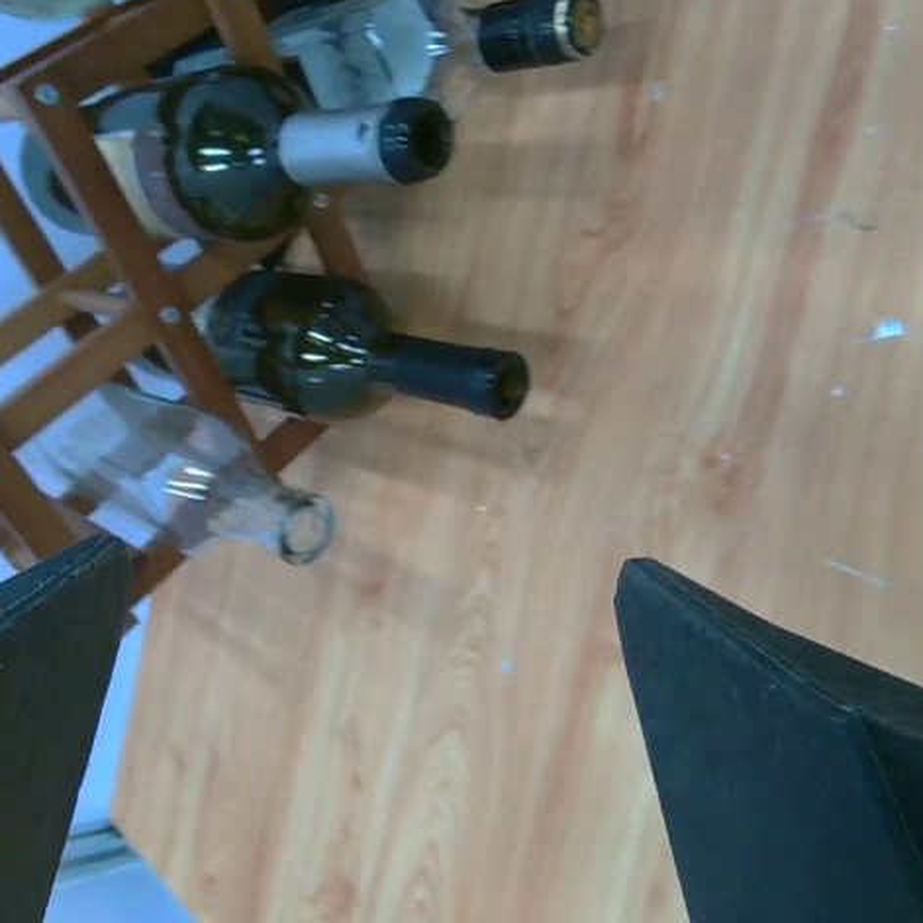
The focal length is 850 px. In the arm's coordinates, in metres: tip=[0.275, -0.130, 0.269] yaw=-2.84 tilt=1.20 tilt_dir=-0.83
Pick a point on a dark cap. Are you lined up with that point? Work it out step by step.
Dark cap: pixel (518, 24)
Going straight down, the gripper lands at: (874, 576)
Offset right in the image ≈ -0.092 m
Offset up in the image ≈ 0.224 m
Image right, in the arm's axes = (cos(yaw), sin(yaw)) = (cos(-2.84), sin(-2.84)) = (-0.955, -0.297)
Image up, in the arm's axes = (-sin(yaw), cos(yaw)) = (0.297, -0.955)
Move = offset right * image right + offset up * image up = -0.092 * (-0.955, -0.297) + 0.224 * (0.297, -0.955) = (0.154, -0.187) m
Target = tip + move = (0.275, -0.130) + (0.154, -0.187) = (0.429, -0.317) m
Length of the move = sqrt(0.154^2 + (-0.187)^2) = 0.242 m
Lined up (within 0.02 m)? 0.242 >= 0.02, so no
